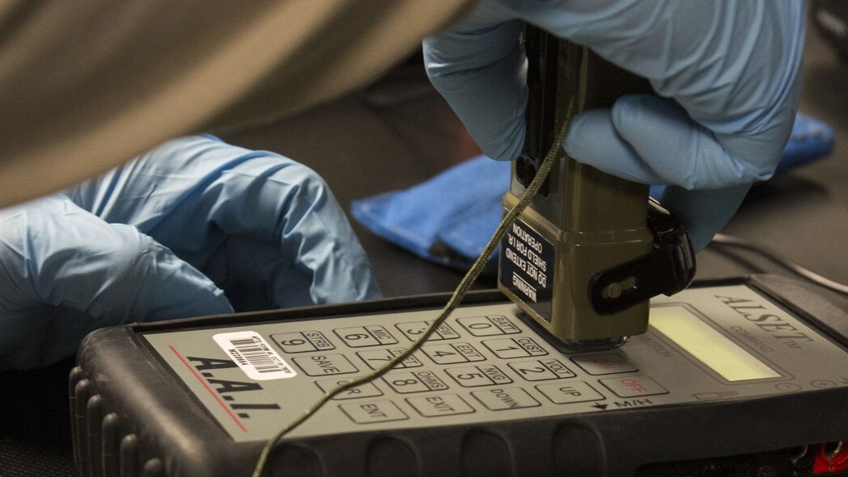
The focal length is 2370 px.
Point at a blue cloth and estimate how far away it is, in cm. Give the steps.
Location: (480, 186)
Opposite edges: (364, 225), (833, 138)
Span in pixels = sqrt((833 - 364)^2 + (225 - 138)^2) = 477 px
Real span: about 17.0 cm
Depth = focal length * real span / span in pixels = 2370 * 17.0 / 477 = 84.5 cm
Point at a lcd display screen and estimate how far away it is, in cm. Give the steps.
Location: (708, 345)
Opposite edges: (651, 311), (772, 378)
Span in pixels = sqrt((772 - 651)^2 + (378 - 311)^2) = 138 px
Real span: about 4.1 cm
Depth = focal length * real span / span in pixels = 2370 * 4.1 / 138 = 70.4 cm
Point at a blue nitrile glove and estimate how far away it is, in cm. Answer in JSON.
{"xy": [102, 262], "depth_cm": 72.4}
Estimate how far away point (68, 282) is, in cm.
72.4
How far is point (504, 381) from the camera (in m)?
0.669
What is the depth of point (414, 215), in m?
0.842
